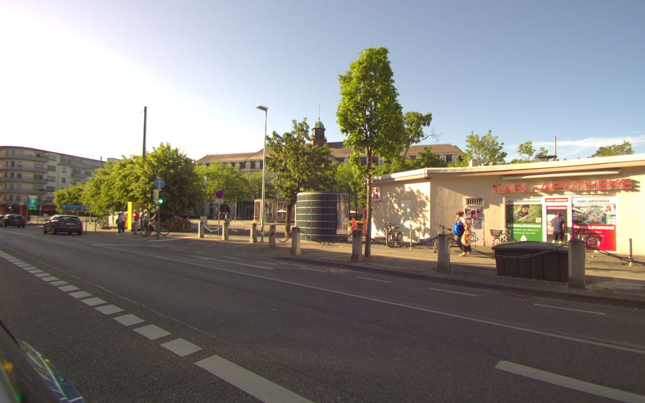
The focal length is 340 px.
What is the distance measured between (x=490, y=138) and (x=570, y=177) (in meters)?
19.4

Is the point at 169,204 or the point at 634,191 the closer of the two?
the point at 634,191

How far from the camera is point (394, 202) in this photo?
21151 mm

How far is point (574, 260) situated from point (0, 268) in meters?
14.4

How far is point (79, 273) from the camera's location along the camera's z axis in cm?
824

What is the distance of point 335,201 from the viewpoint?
719 inches

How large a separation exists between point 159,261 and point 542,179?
16.6m

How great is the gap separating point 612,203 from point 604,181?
976mm

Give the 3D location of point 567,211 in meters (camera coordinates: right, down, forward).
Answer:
(11.18, 0.43, 15.66)

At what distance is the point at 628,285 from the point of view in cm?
786

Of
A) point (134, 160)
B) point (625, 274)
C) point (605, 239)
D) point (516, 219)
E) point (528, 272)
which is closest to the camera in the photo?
point (528, 272)

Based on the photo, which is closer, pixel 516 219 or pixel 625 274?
pixel 625 274

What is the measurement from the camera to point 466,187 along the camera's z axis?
59.4 feet

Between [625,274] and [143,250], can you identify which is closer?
[625,274]

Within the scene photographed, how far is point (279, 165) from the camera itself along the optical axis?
81.2ft

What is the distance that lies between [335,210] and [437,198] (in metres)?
5.63

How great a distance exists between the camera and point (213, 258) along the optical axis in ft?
42.5

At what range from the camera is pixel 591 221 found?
15.1 m

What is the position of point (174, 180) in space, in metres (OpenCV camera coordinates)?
(-12.85, -1.75, 29.32)

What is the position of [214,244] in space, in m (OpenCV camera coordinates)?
(-5.98, 2.33, 18.70)

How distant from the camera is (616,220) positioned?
14.6m

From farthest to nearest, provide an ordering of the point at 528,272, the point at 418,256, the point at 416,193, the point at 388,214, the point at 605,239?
the point at 388,214, the point at 416,193, the point at 605,239, the point at 418,256, the point at 528,272

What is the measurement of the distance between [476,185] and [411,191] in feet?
11.6
